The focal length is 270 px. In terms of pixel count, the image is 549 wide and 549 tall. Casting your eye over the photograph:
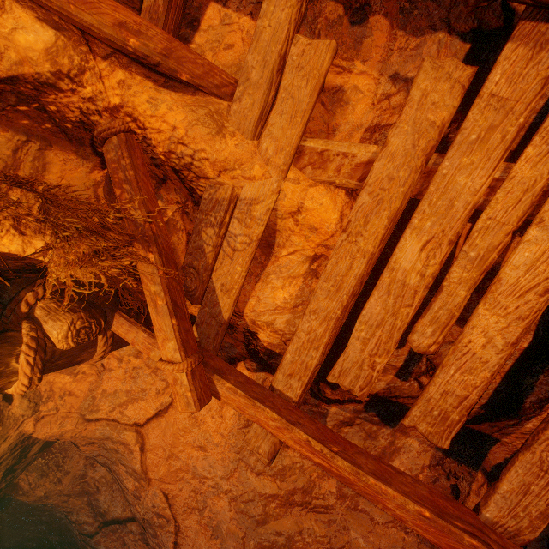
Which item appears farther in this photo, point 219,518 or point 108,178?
point 219,518

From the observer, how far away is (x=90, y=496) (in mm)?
3281

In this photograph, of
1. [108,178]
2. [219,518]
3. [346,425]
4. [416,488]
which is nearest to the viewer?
[416,488]

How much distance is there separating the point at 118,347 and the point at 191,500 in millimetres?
1648

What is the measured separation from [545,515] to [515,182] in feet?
5.54

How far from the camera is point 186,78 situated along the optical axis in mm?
1702

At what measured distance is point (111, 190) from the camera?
76.5 inches

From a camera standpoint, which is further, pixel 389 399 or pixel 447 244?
pixel 389 399

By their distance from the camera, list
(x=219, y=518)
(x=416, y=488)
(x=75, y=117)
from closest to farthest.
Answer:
(x=416, y=488) < (x=75, y=117) < (x=219, y=518)

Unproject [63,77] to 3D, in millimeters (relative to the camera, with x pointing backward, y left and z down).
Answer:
(-1526, 1171, -1095)

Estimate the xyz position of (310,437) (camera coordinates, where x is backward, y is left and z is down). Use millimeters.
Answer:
(-1634, -217, 973)

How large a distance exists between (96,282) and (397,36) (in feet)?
8.28

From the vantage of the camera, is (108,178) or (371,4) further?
(108,178)

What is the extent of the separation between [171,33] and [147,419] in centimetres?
313

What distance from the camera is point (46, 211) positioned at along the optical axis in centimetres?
168

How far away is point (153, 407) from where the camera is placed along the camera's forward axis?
8.68 ft

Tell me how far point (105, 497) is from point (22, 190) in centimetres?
353

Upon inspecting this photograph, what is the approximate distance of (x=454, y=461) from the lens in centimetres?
213

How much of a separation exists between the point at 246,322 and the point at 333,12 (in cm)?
209

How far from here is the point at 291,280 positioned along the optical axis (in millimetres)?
1979

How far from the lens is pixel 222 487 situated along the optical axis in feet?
8.27

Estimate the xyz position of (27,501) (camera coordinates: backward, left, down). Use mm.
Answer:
(-3074, 2772, 2541)

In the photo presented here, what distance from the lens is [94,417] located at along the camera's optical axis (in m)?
2.74
